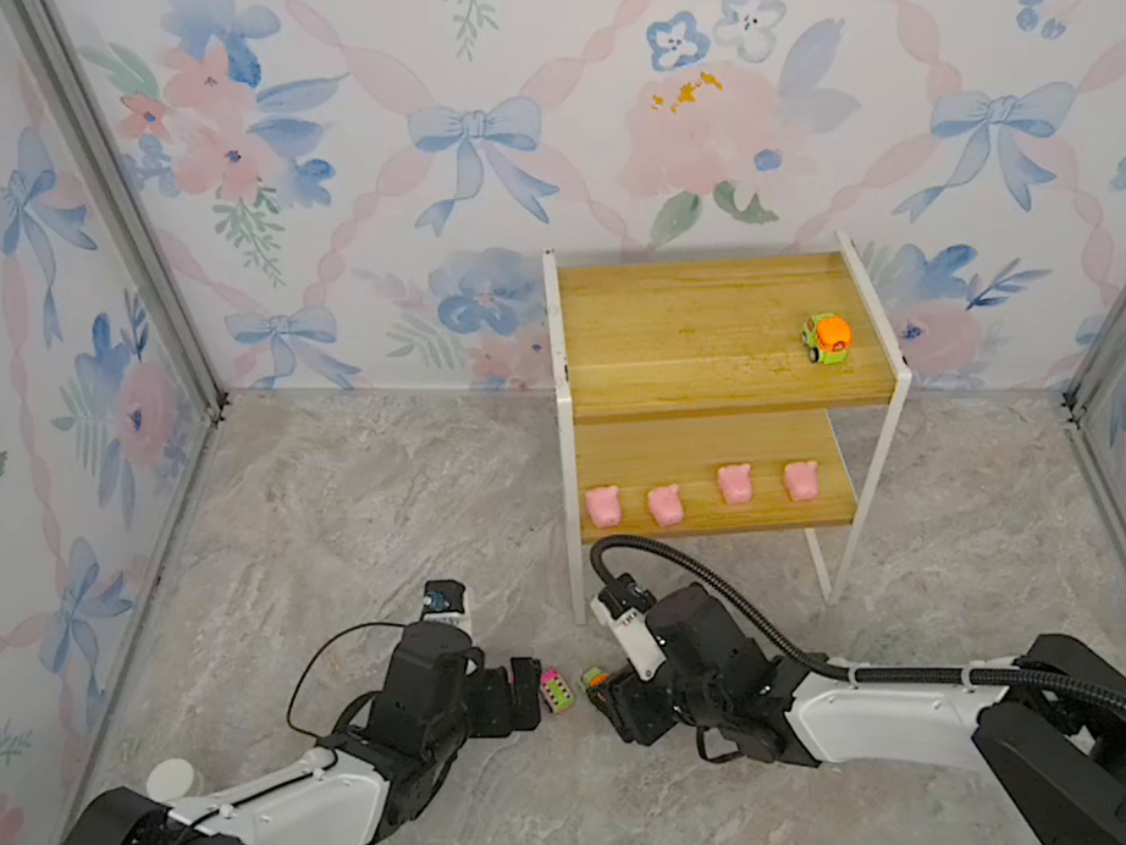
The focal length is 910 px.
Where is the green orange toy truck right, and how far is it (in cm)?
(827, 336), 76.7 cm
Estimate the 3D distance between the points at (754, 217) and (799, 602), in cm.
44.6
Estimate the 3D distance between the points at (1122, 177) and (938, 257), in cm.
20.3
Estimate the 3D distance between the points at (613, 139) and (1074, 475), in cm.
70.3
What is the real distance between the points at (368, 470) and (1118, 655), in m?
0.891
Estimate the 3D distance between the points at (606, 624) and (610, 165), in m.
0.512
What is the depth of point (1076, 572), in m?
1.051
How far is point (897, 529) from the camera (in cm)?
109.5
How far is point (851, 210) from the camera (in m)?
1.047
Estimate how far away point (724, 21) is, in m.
0.891
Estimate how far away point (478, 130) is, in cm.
97.2
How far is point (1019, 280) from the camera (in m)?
1.114
